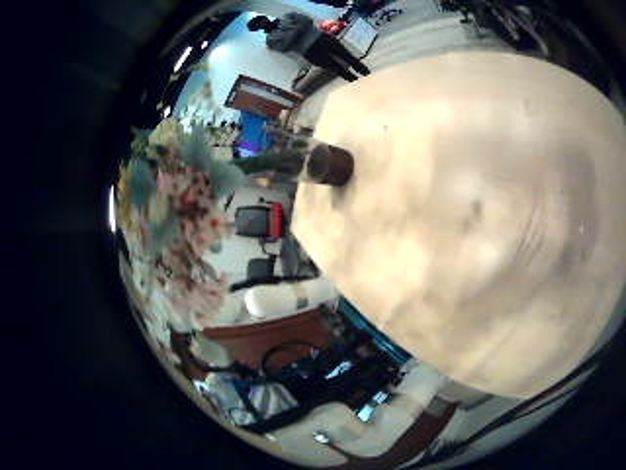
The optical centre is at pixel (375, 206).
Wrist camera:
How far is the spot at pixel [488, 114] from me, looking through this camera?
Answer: About 204 millimeters.
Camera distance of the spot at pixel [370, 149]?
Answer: About 389 millimeters.
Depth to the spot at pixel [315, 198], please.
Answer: About 558 millimeters.
